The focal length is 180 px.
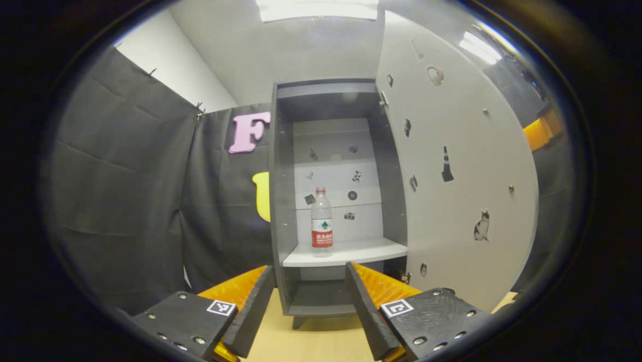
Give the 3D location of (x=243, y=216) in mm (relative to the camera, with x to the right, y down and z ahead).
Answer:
(-435, 233, 901)

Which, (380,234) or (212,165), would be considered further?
(212,165)

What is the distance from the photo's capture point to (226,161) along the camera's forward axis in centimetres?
100.0

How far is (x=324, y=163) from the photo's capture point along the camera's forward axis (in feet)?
2.553

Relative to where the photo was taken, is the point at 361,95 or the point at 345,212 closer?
the point at 361,95

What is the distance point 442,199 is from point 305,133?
0.698 meters

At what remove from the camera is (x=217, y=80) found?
190.1 centimetres

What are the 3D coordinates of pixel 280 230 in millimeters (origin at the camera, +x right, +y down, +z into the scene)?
(-113, 161, 470)

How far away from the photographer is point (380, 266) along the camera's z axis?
0.654m

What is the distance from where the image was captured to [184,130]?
3.155 feet

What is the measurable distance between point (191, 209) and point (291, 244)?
782 millimetres

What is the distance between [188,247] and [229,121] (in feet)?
3.495

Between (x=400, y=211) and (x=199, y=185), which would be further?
(x=199, y=185)

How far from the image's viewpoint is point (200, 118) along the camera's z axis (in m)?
1.122

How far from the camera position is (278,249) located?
423 mm

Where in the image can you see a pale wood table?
[316,346]

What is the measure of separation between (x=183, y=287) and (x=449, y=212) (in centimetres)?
135.1

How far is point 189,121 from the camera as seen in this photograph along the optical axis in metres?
1.010
